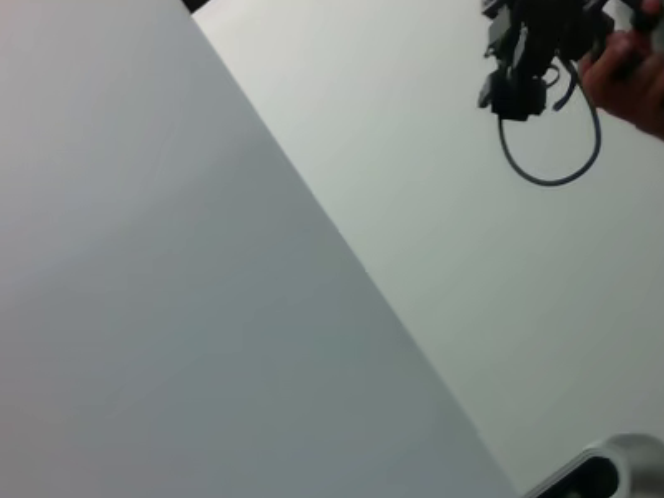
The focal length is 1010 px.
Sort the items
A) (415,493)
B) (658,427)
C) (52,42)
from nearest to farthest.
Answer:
1. (415,493)
2. (52,42)
3. (658,427)

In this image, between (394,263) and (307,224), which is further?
(394,263)

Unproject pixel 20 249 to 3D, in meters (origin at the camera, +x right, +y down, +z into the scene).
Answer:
(-0.273, 0.001, 0.886)

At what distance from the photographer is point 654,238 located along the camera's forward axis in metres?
2.159

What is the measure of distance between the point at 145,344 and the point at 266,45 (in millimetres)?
1689

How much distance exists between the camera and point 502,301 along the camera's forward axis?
220.5cm

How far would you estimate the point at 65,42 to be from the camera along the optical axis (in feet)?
2.970

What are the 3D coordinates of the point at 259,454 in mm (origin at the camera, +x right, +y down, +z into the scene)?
(-59, 168, 820)

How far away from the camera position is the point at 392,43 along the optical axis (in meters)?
2.369

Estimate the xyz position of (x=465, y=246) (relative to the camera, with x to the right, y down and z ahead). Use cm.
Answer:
(29.5, -0.5, 224.4)

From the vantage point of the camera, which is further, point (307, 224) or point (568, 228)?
point (568, 228)

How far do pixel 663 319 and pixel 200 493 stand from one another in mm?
1526

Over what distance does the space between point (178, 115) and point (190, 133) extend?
2.0 centimetres

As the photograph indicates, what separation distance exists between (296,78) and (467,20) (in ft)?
1.352

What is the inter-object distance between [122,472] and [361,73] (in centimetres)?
166.2

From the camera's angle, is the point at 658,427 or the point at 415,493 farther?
the point at 658,427

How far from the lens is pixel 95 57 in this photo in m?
0.898

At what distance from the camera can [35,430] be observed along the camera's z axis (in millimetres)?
860

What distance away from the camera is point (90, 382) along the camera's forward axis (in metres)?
0.857

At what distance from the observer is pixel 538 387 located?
2154mm

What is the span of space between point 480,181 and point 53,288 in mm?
1511

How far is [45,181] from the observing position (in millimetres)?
890

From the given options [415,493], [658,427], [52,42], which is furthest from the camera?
[658,427]
